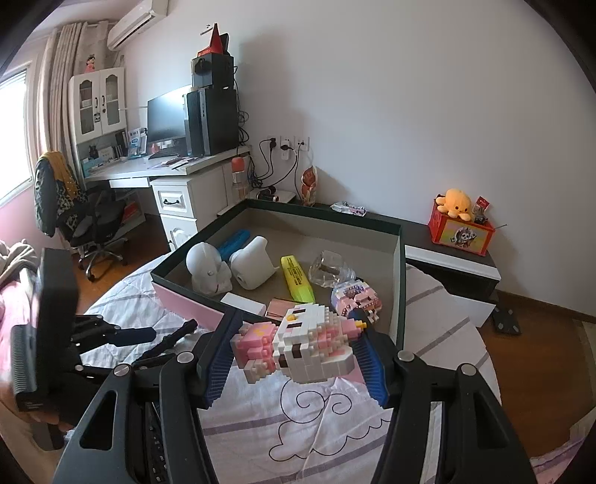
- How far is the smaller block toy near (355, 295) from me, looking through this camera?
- It's 24.3 cm away.
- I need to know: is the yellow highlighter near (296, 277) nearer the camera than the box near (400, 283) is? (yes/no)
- No
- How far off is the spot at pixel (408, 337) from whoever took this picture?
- Looks like 22.2 cm.
